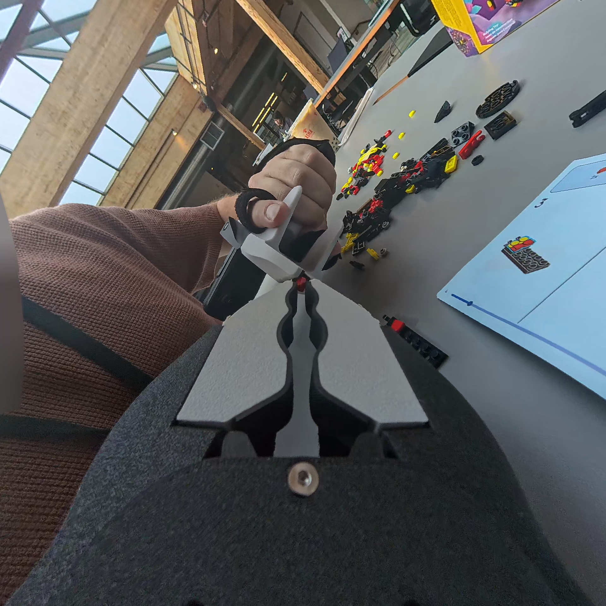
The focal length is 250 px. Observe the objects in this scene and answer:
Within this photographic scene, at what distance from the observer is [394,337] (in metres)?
0.090

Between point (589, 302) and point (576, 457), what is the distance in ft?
0.176

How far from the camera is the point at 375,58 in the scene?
12.839ft

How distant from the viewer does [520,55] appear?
9.35 inches

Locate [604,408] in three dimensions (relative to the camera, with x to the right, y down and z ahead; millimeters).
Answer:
(104, 37, 88)

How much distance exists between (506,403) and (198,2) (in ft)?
21.968

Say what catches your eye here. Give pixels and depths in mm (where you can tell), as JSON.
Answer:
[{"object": "colourful box", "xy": [485, 29], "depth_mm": 283}, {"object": "blue instruction booklet", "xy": [541, 278], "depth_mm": 111}, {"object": "black plate", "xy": [418, 342]}, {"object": "grey table", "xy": [543, 454], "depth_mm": 94}, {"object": "red stud", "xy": [397, 324]}]

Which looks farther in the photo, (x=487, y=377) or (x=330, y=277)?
(x=330, y=277)

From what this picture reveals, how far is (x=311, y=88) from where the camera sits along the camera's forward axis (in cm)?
423.4

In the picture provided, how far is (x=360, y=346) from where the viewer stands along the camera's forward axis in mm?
86

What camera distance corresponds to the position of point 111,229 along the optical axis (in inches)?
12.28

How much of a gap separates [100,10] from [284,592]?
5712mm

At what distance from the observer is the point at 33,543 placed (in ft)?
0.509

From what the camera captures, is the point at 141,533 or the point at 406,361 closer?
the point at 141,533

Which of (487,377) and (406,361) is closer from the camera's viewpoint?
(406,361)

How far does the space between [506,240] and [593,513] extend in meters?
0.126

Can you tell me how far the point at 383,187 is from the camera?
307 millimetres

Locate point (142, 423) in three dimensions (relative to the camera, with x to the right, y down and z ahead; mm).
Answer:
(-39, 29, 62)
